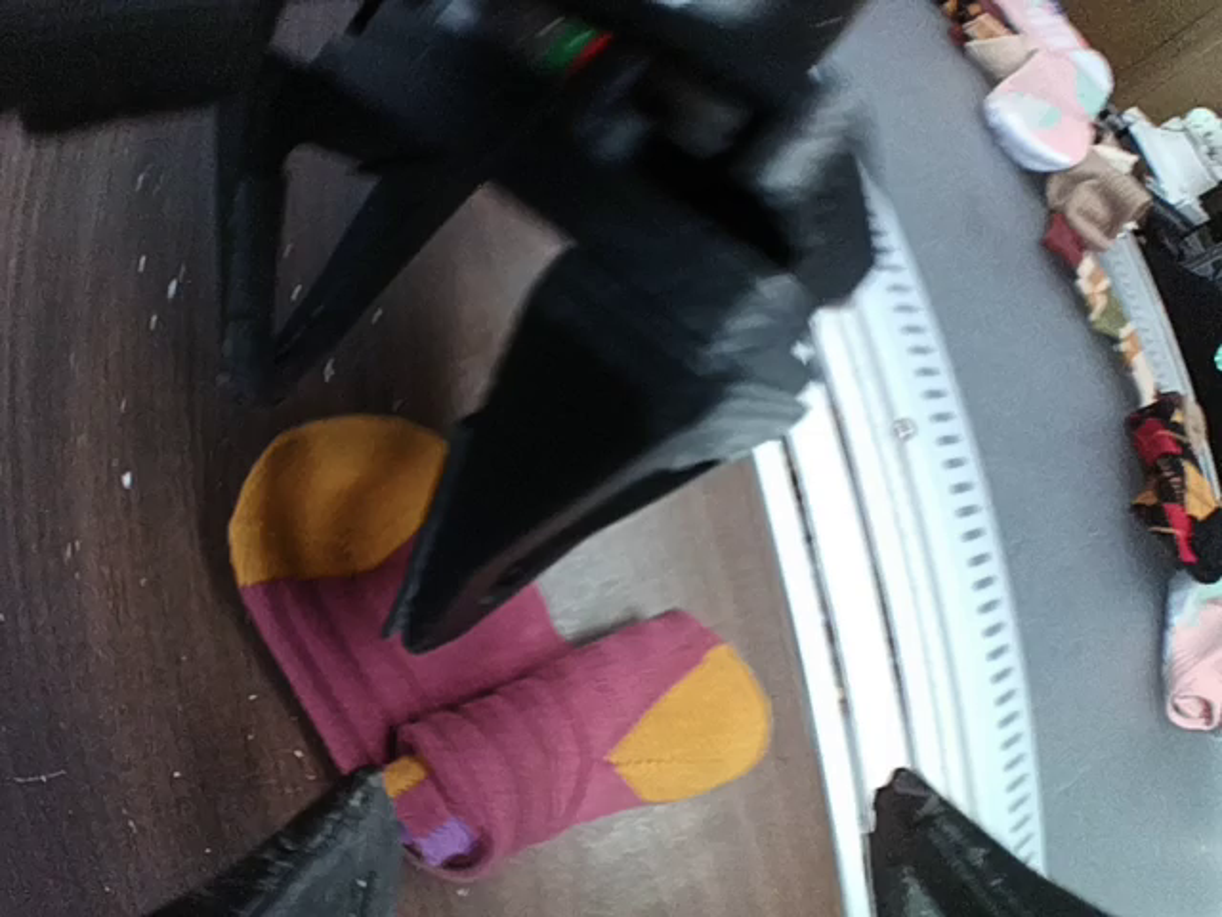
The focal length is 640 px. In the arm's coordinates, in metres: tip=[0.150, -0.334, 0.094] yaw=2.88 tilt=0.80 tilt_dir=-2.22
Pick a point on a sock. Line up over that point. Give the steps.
Sock: pixel (646, 715)
Where the gripper would land: (552, 765)
Gap right in the picture ≈ 0.026 m
Gap up in the picture ≈ 0.011 m
Picture right, in the arm's axes = (cos(yaw), sin(yaw)) = (cos(2.88), sin(2.88)) = (-0.966, 0.259)
Picture up, in the arm's axes = (-sin(yaw), cos(yaw)) = (-0.259, -0.966)
Move = gap right × picture right + gap up × picture up = 0.026 × (-0.966, 0.259) + 0.011 × (-0.259, -0.966) = (-0.028, -0.004) m
New position = tip + move = (0.150, -0.334) + (-0.028, -0.004) = (0.122, -0.338) m
Distance to move = √((-0.028)² + (-0.004)²) = 0.028 m
Lined up before the move (within 0.02 m)? 0.028 ≥ 0.02, so no
